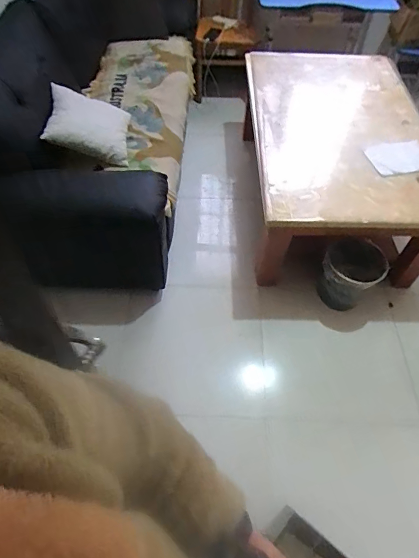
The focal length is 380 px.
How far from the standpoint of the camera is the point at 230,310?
1737 mm

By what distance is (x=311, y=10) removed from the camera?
1.87m

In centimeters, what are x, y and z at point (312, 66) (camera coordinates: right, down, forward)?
(49.8, -102.9, 183.4)

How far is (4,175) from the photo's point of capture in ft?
4.14

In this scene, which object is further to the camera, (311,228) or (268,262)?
(268,262)

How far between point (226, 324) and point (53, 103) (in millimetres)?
1115

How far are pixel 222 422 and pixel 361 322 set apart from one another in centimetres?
77.1

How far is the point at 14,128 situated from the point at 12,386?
1.30 meters

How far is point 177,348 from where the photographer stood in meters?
1.70

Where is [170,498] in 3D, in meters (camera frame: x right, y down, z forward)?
(-0.040, 0.226, 0.390)

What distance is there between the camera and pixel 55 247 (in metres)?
1.49

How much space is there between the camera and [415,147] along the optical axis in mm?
1604

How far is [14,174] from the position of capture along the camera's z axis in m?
1.27

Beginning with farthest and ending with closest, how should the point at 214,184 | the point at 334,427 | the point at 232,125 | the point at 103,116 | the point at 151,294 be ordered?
the point at 232,125 → the point at 214,184 → the point at 151,294 → the point at 103,116 → the point at 334,427

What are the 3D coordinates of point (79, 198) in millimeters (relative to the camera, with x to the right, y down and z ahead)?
(-463, -288, 1352)

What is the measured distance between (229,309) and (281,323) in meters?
0.24

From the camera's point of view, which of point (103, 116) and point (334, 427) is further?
point (103, 116)

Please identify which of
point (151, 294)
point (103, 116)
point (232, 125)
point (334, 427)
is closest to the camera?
point (334, 427)

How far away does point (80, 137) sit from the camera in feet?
4.56

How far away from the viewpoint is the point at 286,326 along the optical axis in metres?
1.67

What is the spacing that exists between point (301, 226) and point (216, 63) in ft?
4.59

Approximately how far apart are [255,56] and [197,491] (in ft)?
6.43
